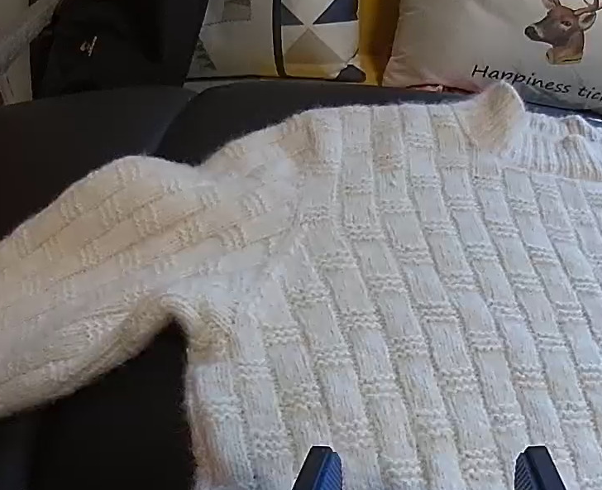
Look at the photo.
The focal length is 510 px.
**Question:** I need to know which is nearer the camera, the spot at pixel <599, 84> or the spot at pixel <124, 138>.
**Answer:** spot at pixel <124, 138>

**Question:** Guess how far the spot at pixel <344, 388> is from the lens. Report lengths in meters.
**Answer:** 0.189

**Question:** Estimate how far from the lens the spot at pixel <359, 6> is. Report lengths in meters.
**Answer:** 0.736

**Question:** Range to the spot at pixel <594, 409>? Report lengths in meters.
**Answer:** 0.177

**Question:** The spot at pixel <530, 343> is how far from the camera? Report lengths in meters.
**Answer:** 0.201

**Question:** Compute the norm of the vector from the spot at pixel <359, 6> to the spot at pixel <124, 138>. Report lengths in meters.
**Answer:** 0.523

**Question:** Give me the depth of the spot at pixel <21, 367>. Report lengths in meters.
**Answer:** 0.207

